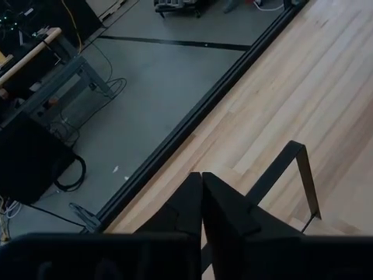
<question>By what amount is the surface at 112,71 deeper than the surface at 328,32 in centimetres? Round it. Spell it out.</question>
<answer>Three hundred four centimetres</answer>
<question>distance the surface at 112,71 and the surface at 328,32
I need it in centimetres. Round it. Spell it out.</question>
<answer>Three hundred forty-one centimetres</answer>
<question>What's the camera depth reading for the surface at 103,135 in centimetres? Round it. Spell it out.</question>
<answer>Two hundred fifty-seven centimetres</answer>
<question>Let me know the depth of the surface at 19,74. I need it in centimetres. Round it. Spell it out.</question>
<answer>Two hundred twenty-three centimetres</answer>
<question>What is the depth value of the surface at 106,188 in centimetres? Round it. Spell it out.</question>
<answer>Two hundred five centimetres</answer>
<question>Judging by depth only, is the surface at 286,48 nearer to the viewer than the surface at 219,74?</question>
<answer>Yes</answer>
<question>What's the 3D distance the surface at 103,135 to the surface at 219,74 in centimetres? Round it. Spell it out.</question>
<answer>One hundred thirty-one centimetres</answer>
